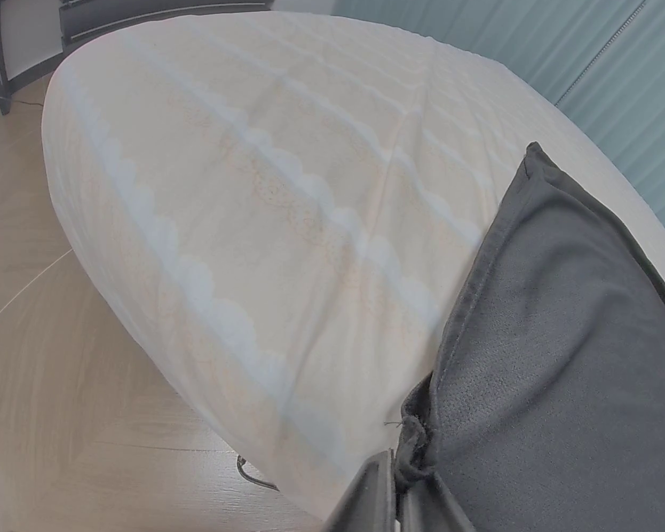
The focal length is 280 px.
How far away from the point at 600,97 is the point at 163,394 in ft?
6.364

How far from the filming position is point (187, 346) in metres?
0.119

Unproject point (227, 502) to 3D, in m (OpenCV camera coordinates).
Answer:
(-0.197, 0.375, 0.354)

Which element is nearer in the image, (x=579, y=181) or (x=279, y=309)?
(x=279, y=309)

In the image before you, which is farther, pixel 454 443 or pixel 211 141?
pixel 211 141

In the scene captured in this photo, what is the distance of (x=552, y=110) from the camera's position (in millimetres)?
701

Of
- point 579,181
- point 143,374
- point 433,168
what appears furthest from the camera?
point 143,374

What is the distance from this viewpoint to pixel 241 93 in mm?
200

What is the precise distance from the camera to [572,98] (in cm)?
97.3

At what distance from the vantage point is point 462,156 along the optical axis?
0.762 feet

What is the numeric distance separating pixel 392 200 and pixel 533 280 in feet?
0.352

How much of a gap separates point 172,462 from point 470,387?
1.672 ft

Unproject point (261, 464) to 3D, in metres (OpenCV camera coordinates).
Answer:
(-0.039, 0.094, 0.115)

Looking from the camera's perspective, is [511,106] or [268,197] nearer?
[268,197]

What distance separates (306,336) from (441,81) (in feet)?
1.440

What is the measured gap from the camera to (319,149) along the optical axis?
177 millimetres

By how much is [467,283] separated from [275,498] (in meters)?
0.479

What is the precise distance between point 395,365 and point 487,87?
62.0cm

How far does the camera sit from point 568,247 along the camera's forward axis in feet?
0.592

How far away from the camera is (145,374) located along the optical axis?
1.471ft

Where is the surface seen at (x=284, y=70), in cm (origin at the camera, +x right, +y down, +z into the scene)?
(-5.2, -18.3, 24.3)

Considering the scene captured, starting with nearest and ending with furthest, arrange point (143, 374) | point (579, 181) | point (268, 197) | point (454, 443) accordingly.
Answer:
point (454, 443), point (268, 197), point (579, 181), point (143, 374)

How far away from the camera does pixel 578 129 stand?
29.72 inches
